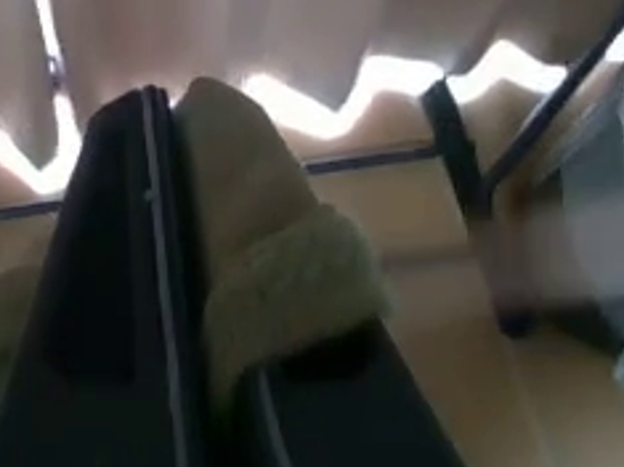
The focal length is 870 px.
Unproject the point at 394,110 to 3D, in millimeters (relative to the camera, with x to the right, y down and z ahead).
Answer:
(117, -193, 1398)

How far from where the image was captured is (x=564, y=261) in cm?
120.6

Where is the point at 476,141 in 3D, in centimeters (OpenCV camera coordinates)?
(23.6, -14.2, 140.2)

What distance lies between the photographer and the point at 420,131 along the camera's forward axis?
4.563ft

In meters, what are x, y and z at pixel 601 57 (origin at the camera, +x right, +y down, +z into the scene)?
(0.292, -0.188, 0.992)

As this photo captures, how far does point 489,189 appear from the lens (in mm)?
1328

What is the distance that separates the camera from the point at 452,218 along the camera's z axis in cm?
134.8

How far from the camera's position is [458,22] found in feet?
4.234

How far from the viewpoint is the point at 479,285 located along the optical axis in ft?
4.315

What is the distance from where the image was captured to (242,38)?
1.168m

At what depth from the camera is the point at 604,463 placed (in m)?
1.252

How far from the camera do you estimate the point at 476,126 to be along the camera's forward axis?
1.415 metres
